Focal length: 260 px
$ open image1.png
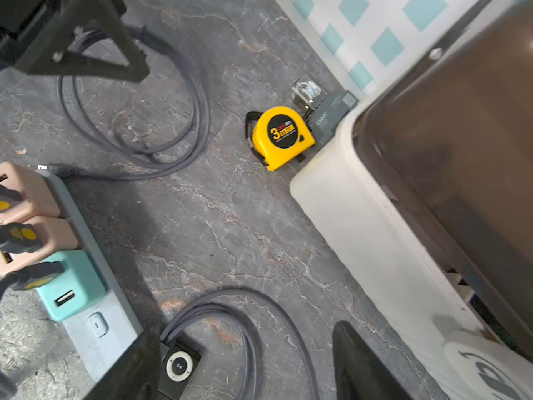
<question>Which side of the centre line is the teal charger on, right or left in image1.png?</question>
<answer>left</answer>
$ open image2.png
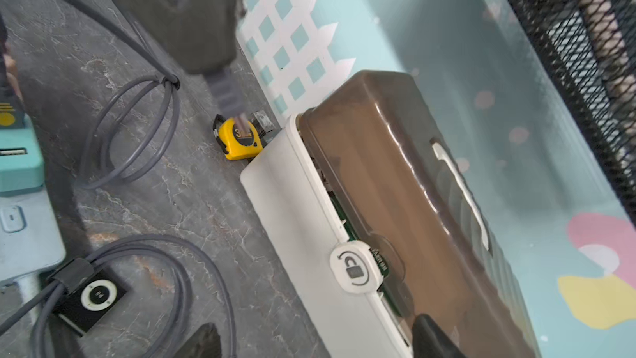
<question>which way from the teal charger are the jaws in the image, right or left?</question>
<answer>right</answer>
